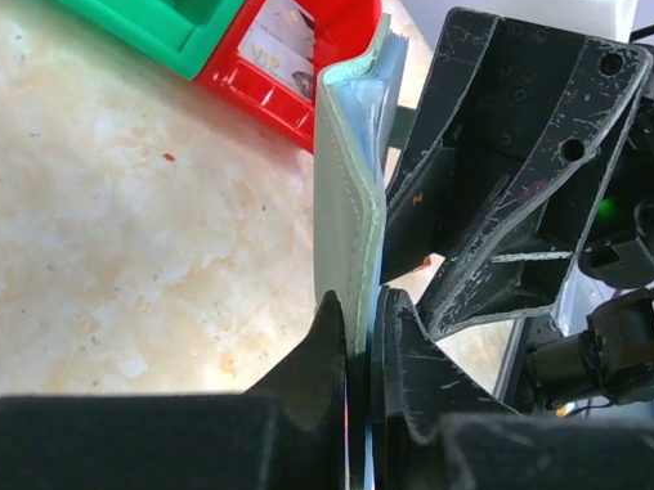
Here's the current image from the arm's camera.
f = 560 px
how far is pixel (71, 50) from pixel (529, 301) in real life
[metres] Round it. 0.27
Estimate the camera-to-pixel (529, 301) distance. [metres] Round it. 0.21
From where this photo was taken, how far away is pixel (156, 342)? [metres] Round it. 0.29
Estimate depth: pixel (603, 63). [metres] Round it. 0.18
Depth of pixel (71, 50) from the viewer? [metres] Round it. 0.31
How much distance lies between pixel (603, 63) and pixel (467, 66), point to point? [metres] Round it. 0.05
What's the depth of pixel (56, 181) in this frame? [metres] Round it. 0.28
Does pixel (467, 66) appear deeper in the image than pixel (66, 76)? no
